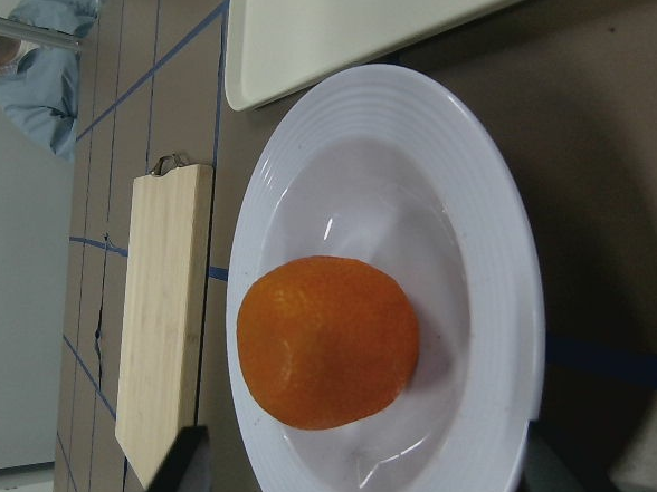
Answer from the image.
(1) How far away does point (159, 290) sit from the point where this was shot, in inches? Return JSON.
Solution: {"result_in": 21}
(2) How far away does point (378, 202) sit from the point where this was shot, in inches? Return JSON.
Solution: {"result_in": 10}
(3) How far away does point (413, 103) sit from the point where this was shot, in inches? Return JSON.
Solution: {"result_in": 8}
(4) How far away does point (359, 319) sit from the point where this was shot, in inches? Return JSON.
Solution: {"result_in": 8}
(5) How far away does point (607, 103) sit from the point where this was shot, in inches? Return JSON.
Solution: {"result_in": 6}
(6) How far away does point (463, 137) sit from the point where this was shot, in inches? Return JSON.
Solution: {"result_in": 7}
